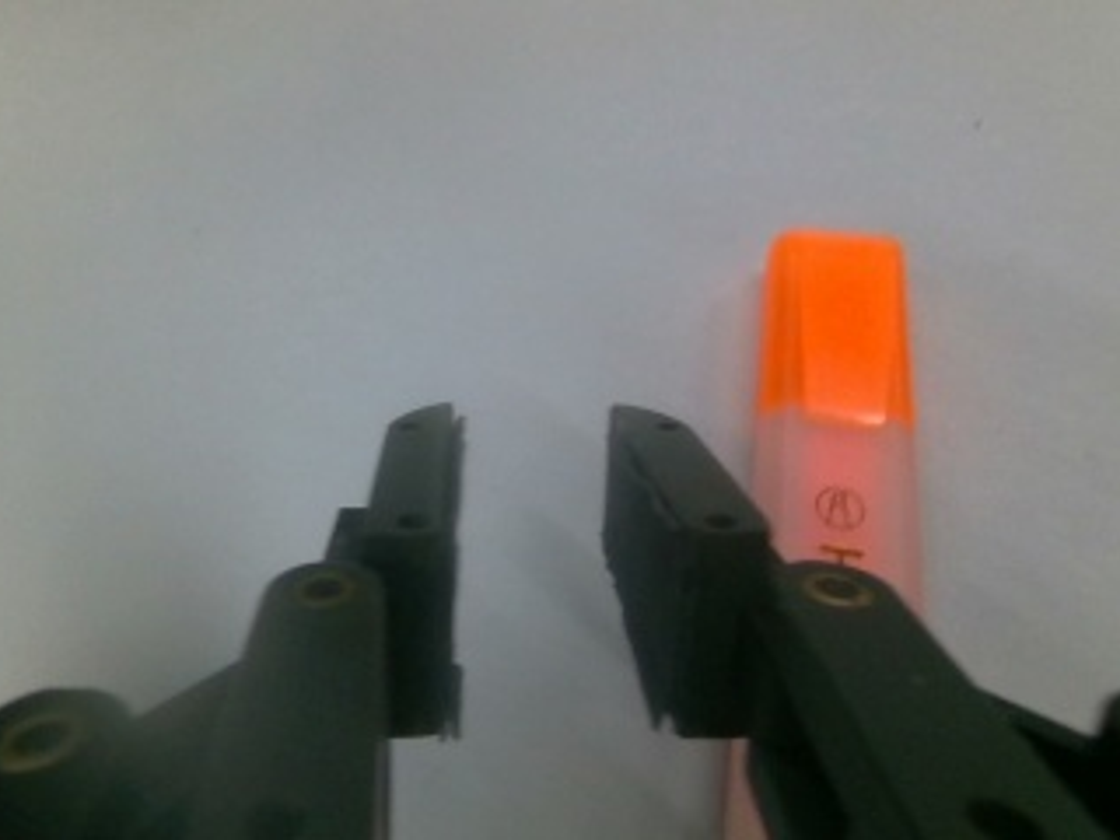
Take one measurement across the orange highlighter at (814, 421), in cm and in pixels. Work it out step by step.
Actual span ≈ 2.4 cm
Edge pixels: (757, 421), (911, 421)
Span in the image = 911 − 757 = 154 px
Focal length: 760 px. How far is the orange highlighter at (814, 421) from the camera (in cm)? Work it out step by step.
Depth = focal length × actual span / span in the image = 760 × 2.4 / 154 = 11.8 cm
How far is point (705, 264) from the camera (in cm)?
15.9
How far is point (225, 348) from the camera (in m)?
0.17
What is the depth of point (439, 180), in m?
0.18
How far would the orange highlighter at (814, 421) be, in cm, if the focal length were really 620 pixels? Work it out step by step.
Depth = focal length × actual span / span in the image = 620 × 2.4 / 154 = 9.7 cm
